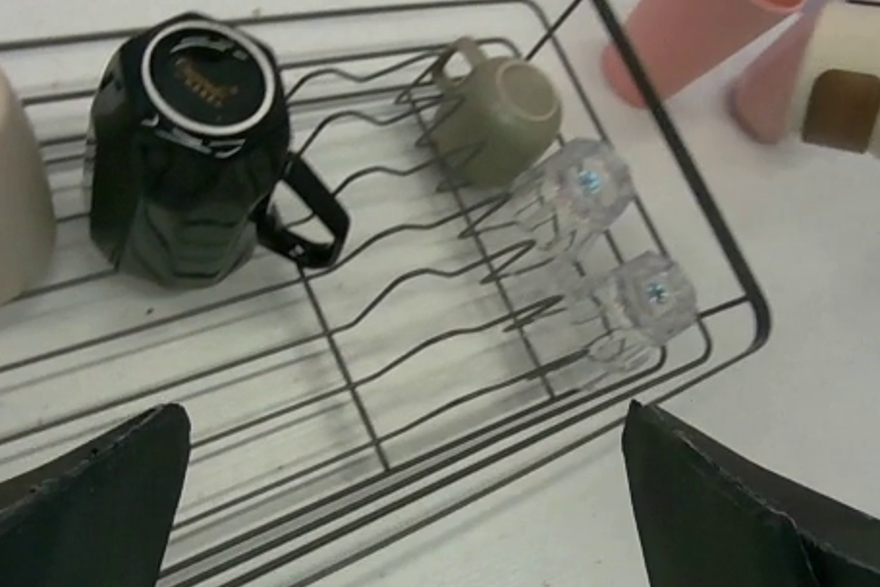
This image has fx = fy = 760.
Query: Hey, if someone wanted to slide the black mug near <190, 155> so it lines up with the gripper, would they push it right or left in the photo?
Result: right
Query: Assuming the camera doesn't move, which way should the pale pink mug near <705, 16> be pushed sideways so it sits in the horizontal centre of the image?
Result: left
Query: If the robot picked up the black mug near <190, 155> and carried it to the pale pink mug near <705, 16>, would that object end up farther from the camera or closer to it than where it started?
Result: farther
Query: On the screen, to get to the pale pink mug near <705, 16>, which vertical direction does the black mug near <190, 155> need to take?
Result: up
